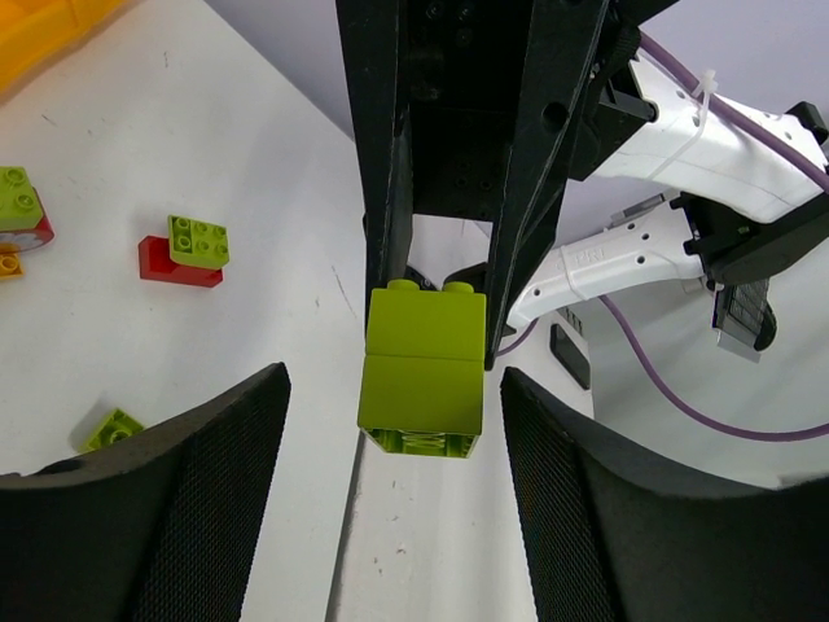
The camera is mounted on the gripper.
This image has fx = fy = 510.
1. Is the lime green brick seen at (197, 242) closest to the left or right edge of the photo?
(a) right
(b) left
b
2. Which half of the picture (right or left) would you mask so that the lego seen at (119, 426) stays visible?
(a) left
(b) right
b
3. To centre the small red plastic brick seen at (157, 266), which direction would be productive to pan, right or left?
(a) right
(b) left
b
